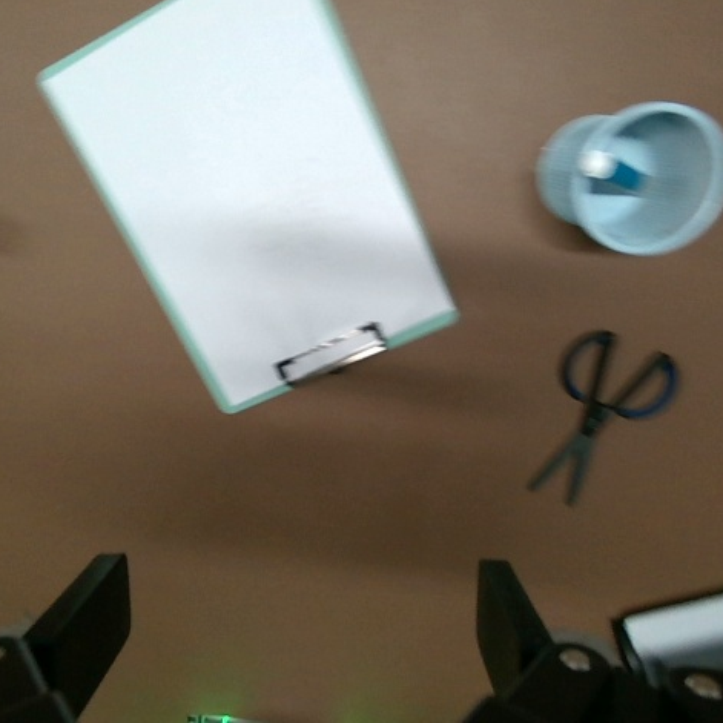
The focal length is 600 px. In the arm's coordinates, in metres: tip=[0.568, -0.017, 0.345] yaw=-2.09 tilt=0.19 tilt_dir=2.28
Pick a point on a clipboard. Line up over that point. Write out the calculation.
Clipboard: pixel (218, 120)
Going straight down, the gripper lands at: (356, 307)
Offset right in the picture ≈ -0.105 m
Offset up in the picture ≈ 0.148 m
Picture right, in the arm's axes = (cos(yaw), sin(yaw)) = (cos(-2.09), sin(-2.09)) = (-0.496, -0.868)
Picture up, in the arm's axes = (-sin(yaw), cos(yaw)) = (0.868, -0.496)
Move = offset right × picture right + offset up × picture up = -0.105 × (-0.496, -0.868) + 0.148 × (0.868, -0.496) = (0.181, 0.018) m
Goal = tip + move = (0.568, -0.017) + (0.181, 0.018) = (0.749, 0.001) m
Distance to move = √(0.181² + 0.018²) = 0.182 m
Lined up before the move (within 0.02 m)? 0.182 ≥ 0.02, so no
